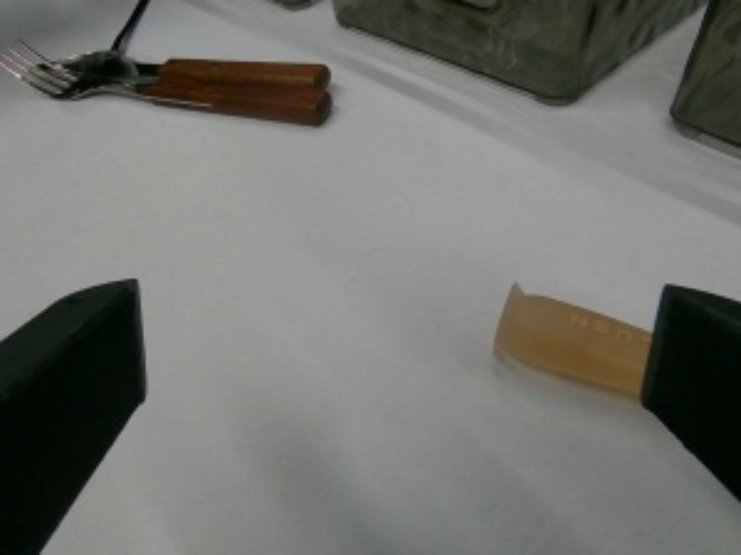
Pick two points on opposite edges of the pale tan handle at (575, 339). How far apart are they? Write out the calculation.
True size ≈ 1.7 cm
Opposite edges: (564, 373), (585, 310)
Size in pixels = √((585 - 564)² + (373 - 310)²) = 66 px
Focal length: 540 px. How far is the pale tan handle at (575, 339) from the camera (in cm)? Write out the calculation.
Depth = focal length · true size / size in pixels = 540 · 1.7 / 66 = 13.9 cm
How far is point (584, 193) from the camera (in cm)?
18.5
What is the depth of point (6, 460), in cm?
5.7
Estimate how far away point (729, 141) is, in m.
0.187
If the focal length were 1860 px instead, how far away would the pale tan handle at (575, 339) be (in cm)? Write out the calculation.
Depth = focal length · true size / size in pixels = 1860 · 1.7 / 66 = 47.9 cm
